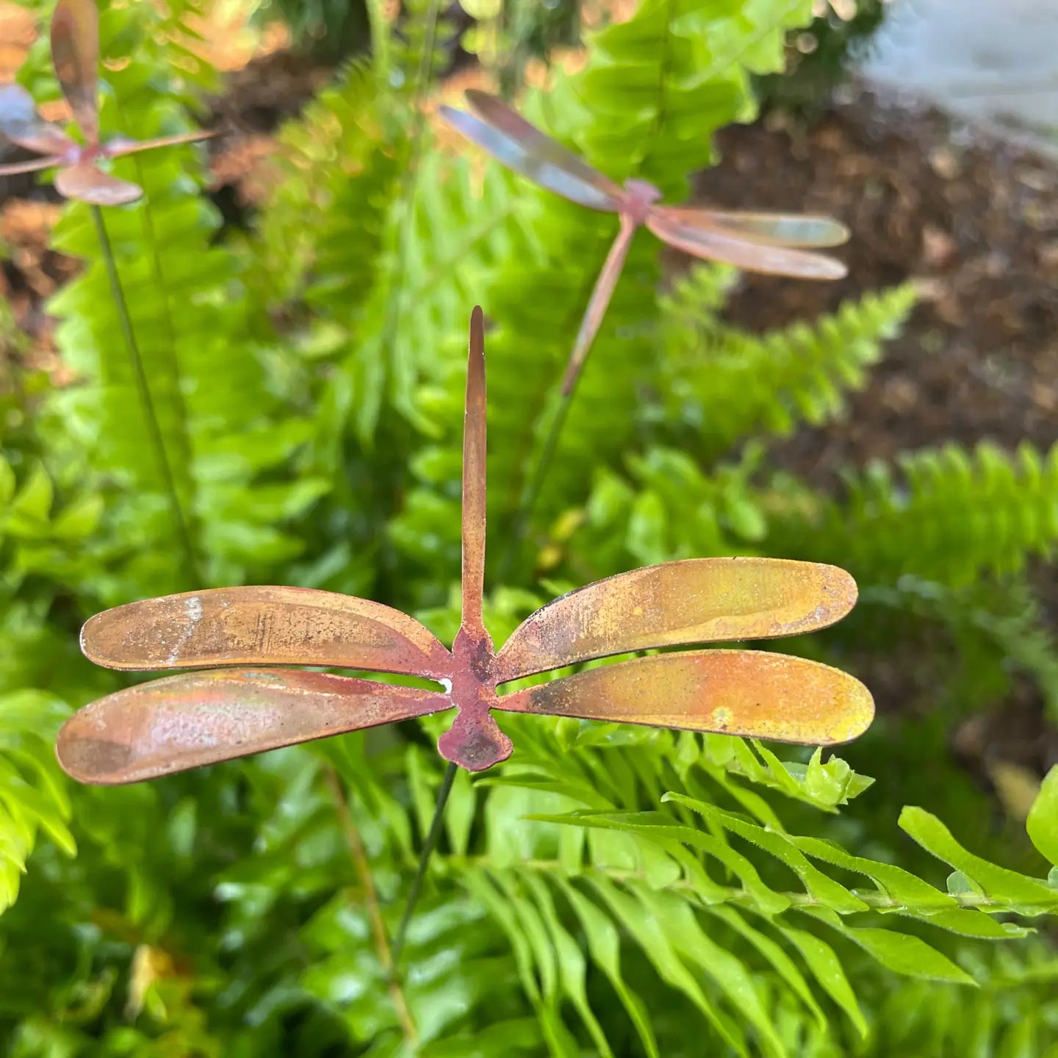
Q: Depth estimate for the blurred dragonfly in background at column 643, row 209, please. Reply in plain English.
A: Looking through the camera, the blurred dragonfly in background at column 643, row 209 is about 234 millimeters away.
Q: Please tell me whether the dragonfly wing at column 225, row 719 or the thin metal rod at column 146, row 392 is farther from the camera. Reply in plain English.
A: From the camera's viewpoint, the farther of the dragonfly wing at column 225, row 719 and the thin metal rod at column 146, row 392 is the thin metal rod.
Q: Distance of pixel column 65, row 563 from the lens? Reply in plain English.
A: The estimated depth of pixel column 65, row 563 from the camera is 363 millimeters.
